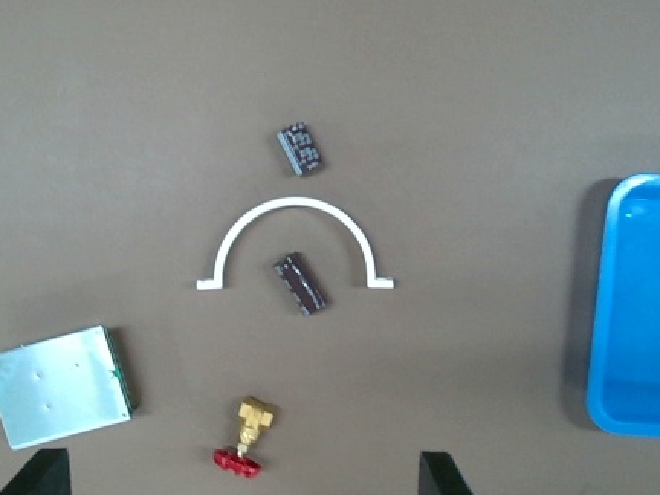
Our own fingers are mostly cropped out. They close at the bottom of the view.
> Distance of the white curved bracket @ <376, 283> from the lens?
Seen from the camera, the white curved bracket @ <376, 283> lies at a depth of 59.5 centimetres.
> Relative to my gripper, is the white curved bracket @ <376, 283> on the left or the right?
Relative to my fingers, the white curved bracket @ <376, 283> is on my right.
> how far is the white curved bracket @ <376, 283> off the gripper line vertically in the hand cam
In the tool frame, the up-or-down offset from the tool line to the white curved bracket @ <376, 283> is 0.1 centimetres up.
